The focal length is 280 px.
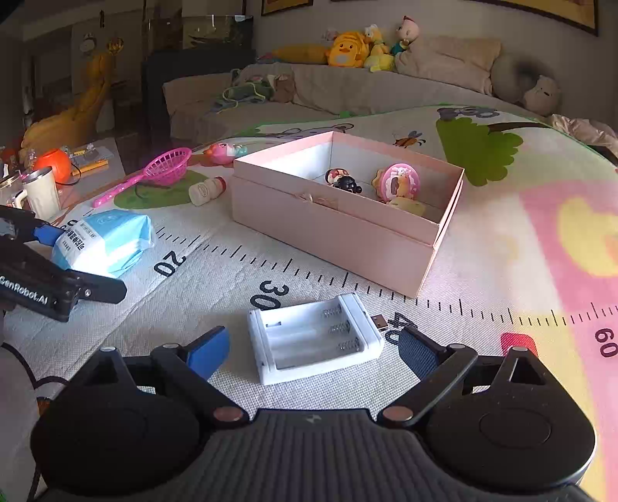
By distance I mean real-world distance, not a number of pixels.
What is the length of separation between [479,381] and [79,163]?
1.303 meters

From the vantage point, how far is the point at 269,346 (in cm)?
16.0

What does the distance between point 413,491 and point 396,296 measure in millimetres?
195

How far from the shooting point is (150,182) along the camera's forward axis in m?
0.374

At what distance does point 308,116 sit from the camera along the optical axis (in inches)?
51.55

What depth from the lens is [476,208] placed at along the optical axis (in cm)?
33.3

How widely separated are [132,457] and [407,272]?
20.6 cm

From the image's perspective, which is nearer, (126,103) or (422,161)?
(422,161)

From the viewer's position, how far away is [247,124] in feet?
3.756

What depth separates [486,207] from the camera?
32.4 cm

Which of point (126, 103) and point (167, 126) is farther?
point (126, 103)

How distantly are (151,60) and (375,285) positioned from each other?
2420 mm

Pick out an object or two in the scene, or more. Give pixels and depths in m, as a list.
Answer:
- play mat (502, 239): 0.274 m

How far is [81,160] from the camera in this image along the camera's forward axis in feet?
2.816

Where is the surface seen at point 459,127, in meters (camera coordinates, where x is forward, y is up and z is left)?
(0.495, 0.271, -0.302)

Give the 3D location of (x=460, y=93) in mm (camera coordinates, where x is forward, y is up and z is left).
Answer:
(893, 654, -581)

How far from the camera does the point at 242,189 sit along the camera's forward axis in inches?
10.48
